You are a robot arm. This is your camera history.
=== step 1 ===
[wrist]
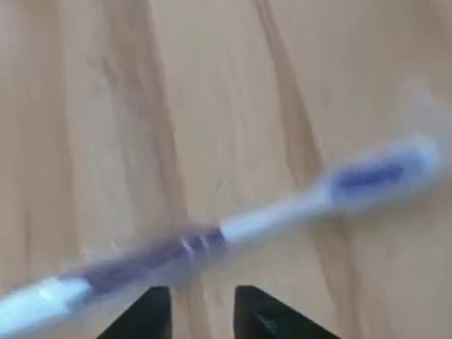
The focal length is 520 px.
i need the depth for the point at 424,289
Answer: I'd say 14.6 centimetres.
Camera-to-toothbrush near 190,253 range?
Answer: Depth: 17.2 centimetres.
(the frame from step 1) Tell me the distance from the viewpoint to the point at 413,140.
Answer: Looks like 16.3 centimetres.
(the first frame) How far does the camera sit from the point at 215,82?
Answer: The point at 215,82 sits about 19.9 centimetres away.
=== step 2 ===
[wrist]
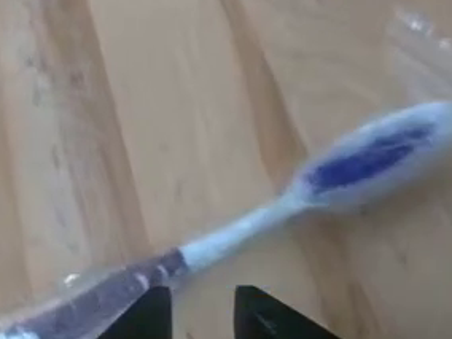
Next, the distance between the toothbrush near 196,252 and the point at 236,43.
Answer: Roughly 5.8 centimetres.
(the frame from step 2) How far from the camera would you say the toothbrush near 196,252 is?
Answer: Around 12.9 centimetres.
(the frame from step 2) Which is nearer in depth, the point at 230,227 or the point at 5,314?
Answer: The point at 230,227 is the nearer one.
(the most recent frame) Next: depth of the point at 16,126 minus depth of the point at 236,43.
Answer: The point at 16,126 sits 3.6 centimetres further back.
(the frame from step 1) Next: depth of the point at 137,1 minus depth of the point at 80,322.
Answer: 5.6 centimetres behind.
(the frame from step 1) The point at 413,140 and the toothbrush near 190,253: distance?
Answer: Looks like 7.6 centimetres.
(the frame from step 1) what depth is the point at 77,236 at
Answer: That's 19.4 centimetres.
